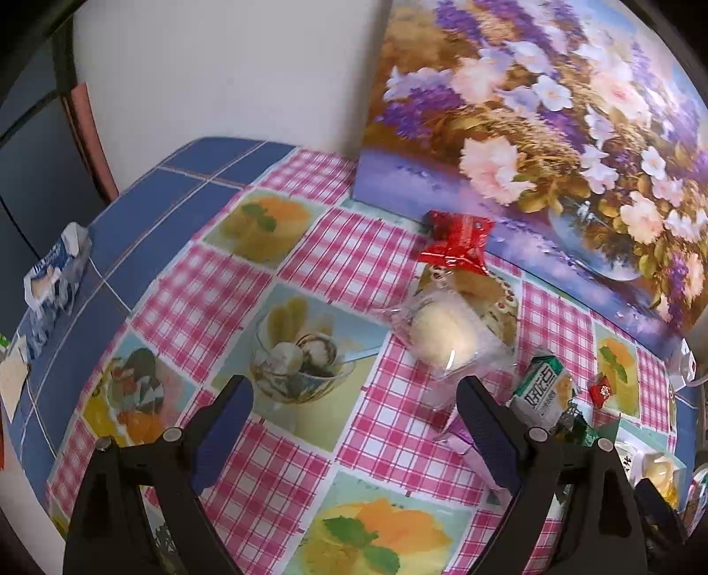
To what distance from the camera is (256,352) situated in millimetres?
218

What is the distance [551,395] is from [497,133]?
10.14 inches

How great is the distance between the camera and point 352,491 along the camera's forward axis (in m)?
0.16

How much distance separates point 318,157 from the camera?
1.288 ft

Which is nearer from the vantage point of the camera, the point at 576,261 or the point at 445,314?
the point at 445,314

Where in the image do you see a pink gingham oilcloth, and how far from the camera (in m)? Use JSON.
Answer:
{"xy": [230, 283], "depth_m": 0.254}

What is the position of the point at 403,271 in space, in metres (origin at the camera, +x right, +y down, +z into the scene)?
(0.052, -0.033, 0.273)

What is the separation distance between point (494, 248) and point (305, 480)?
0.31m

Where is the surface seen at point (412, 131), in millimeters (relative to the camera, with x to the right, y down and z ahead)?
(65, -188, 249)

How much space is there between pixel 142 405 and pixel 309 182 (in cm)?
34.2

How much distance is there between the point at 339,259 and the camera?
0.28 m

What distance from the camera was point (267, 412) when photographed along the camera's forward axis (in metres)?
0.19

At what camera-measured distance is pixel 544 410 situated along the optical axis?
17.2 cm

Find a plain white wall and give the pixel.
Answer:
(221, 67)

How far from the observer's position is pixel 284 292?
251 millimetres

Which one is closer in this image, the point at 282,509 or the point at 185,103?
the point at 282,509

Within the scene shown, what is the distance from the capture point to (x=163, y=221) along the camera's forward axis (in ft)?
1.01

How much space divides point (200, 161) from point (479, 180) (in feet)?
1.53

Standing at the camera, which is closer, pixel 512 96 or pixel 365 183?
pixel 512 96
